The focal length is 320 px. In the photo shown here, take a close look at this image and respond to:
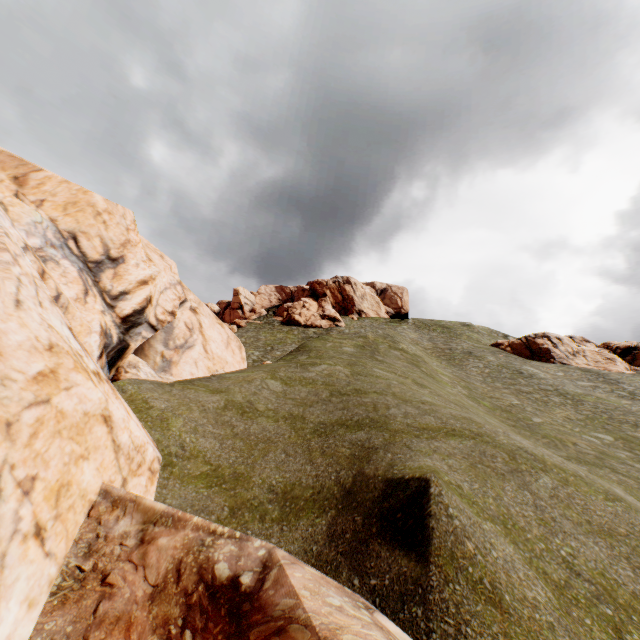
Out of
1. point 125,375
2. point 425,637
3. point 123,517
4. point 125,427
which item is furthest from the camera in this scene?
point 125,375

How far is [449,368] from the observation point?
108 feet

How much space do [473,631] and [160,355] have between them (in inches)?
591

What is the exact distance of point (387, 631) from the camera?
151 inches

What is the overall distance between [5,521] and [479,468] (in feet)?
27.6

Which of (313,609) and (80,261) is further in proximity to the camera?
(80,261)

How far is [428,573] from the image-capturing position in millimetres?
4660

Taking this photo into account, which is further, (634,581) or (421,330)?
(421,330)

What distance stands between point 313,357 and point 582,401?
22858mm

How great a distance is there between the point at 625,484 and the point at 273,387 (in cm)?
1519

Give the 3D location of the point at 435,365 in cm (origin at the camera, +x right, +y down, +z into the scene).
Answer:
(1147, 452, 3177)

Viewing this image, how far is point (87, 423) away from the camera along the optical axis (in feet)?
18.6

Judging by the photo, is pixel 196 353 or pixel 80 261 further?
pixel 196 353

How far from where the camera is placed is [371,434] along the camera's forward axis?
964 cm

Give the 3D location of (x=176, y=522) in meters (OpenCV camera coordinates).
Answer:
(-2.31, 3.26, 5.16)

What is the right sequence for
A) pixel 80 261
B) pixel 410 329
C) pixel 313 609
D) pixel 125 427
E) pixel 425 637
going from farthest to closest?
pixel 410 329
pixel 80 261
pixel 125 427
pixel 425 637
pixel 313 609

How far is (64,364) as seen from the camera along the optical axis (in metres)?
5.53

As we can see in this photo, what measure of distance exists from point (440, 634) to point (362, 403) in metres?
8.37

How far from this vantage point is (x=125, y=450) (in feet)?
21.7

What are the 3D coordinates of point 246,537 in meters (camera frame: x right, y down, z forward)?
(-1.13, 3.34, 4.91)

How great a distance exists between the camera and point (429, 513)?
542 cm

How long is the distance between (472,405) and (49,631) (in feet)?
69.3

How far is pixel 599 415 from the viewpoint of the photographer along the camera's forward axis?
77.4 feet
